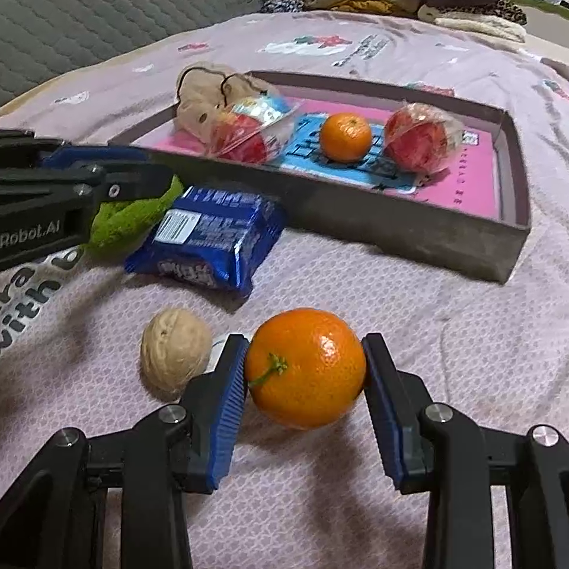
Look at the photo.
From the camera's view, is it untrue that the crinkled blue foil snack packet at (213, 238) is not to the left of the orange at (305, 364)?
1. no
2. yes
2
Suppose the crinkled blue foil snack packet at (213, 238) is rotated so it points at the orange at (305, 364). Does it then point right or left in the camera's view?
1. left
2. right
2
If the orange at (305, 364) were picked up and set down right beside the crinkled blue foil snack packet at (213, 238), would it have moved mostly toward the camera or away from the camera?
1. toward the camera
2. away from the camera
2
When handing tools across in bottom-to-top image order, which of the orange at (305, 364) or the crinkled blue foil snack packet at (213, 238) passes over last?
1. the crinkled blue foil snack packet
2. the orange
1
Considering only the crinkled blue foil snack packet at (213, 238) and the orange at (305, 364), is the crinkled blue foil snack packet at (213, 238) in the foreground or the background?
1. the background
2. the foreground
1
